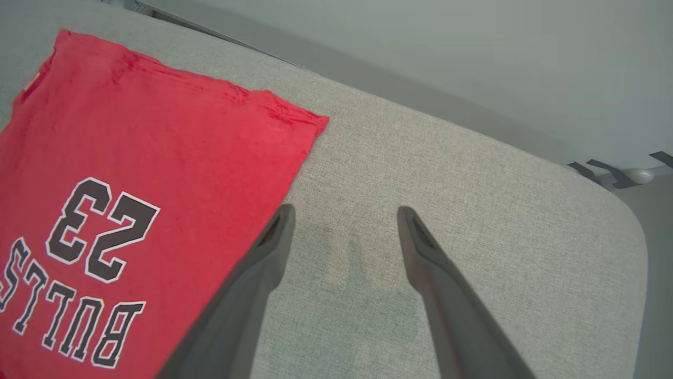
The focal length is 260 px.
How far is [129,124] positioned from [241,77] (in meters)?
0.127

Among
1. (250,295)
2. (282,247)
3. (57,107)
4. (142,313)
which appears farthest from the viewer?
(57,107)

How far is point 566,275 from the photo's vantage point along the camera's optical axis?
0.851 ft

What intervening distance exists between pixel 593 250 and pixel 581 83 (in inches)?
8.48

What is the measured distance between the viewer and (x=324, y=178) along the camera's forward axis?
26.3 cm

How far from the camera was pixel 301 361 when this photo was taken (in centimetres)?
22.8

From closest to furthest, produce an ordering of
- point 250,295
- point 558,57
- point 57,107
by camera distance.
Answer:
1. point 250,295
2. point 57,107
3. point 558,57

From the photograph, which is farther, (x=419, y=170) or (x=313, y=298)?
(x=419, y=170)

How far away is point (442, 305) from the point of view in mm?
70

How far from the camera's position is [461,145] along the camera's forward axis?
0.948 ft

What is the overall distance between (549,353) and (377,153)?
0.858 ft

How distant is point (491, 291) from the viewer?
24.9 cm

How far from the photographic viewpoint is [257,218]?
0.247 m

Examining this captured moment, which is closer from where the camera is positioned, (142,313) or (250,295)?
(250,295)

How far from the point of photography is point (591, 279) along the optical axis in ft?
0.860

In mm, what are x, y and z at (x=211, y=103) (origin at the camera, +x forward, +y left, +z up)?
(275, 133, 90)

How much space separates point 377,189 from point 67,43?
1.300 ft

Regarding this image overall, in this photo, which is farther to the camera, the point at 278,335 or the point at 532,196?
the point at 532,196

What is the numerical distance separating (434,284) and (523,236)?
252mm

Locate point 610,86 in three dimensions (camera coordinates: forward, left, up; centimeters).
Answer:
(30.7, -34.6, 12.8)

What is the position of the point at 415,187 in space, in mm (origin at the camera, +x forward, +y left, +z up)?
(268, -83, 1)

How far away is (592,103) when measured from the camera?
0.344 meters

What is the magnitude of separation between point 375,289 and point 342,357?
0.066 meters
